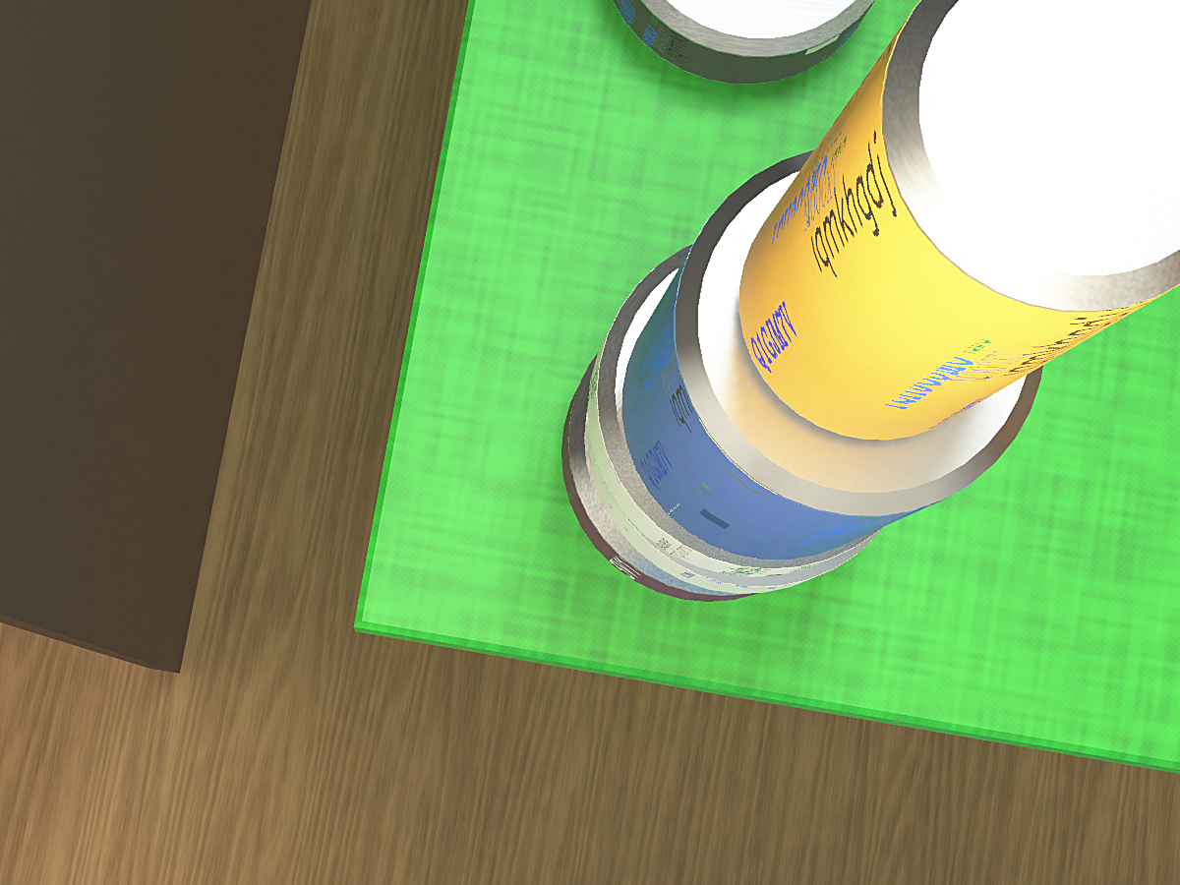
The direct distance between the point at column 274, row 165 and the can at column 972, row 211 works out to 111.9 centimeters.
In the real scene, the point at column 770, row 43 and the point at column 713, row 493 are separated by 20.3 centimeters, point to point.
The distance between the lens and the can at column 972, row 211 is 29.0 centimeters.
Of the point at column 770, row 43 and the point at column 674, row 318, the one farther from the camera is the point at column 770, row 43.
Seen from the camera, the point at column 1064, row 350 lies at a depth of 33.4 centimeters.
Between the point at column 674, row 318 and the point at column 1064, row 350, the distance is 11.0 centimeters.
